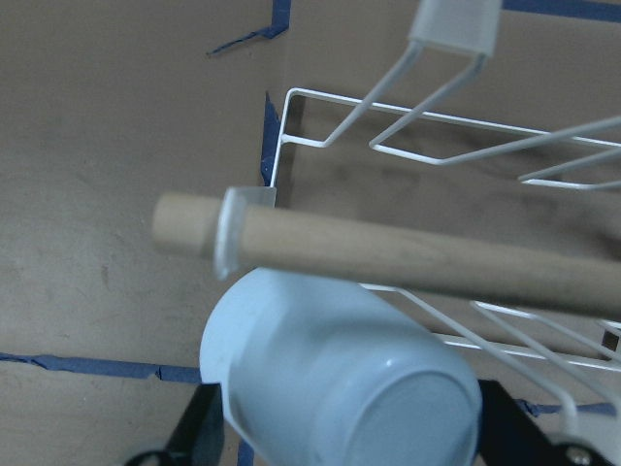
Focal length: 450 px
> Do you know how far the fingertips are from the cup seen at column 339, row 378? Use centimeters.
Estimated at 5.6 cm.
